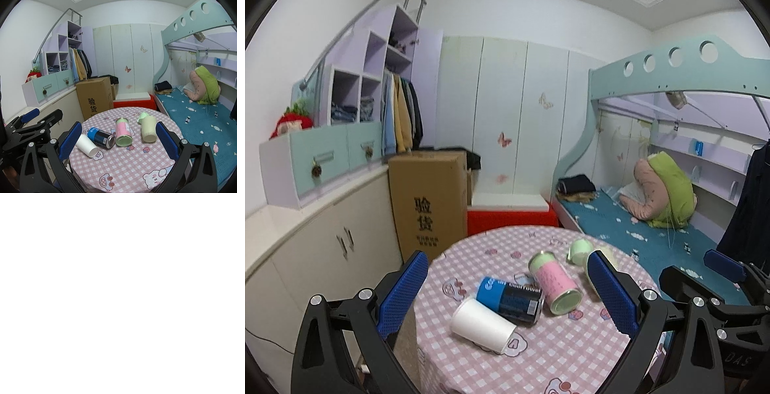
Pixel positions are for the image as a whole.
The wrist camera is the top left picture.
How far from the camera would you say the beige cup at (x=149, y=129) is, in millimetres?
338 millimetres.
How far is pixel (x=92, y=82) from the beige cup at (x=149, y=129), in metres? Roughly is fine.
1.03 metres.
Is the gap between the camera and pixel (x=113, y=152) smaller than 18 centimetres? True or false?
False.
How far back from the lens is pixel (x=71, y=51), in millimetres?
1195 millimetres.
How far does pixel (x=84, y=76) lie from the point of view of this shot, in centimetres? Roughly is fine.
141 centimetres.
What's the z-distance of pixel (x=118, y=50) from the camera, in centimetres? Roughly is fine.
162 centimetres.
